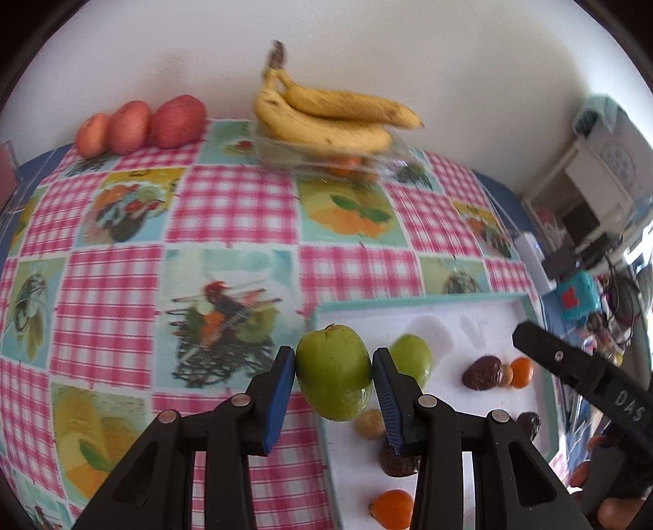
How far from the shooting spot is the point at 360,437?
0.160m

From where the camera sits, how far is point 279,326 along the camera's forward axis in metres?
0.186

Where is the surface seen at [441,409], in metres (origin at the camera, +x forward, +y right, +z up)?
(0.067, 0.035, -0.039)

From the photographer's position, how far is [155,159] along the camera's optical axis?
0.744 feet

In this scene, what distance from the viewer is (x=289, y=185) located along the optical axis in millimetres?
252

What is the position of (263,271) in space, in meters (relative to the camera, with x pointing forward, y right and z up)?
(0.199, -0.055, 0.013)

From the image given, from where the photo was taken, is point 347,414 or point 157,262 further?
point 157,262

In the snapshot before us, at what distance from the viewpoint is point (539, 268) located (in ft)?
1.035

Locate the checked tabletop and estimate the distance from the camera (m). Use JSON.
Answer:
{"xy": [229, 204], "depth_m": 0.214}

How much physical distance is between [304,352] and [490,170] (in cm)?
58.6

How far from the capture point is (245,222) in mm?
210

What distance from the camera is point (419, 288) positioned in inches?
9.31

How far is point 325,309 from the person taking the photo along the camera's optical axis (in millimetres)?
172

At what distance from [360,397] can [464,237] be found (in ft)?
0.902

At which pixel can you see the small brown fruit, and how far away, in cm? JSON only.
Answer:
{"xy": [369, 424], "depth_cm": 15.1}

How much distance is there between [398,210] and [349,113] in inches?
5.12

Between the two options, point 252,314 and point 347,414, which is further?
point 252,314

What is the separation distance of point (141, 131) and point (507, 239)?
57.9 centimetres

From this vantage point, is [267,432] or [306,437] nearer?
[267,432]

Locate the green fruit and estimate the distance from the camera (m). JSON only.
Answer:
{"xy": [333, 373], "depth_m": 0.103}

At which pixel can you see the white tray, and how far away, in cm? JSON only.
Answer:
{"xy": [449, 314], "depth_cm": 23.4}
